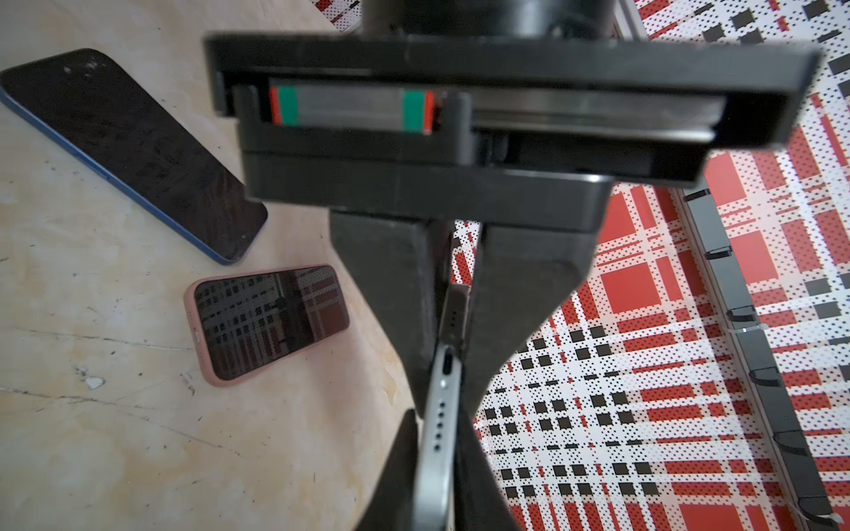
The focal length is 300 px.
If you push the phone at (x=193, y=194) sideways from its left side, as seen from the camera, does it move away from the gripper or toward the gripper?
Toward the gripper.
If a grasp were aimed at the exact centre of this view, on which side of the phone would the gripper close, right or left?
Right.
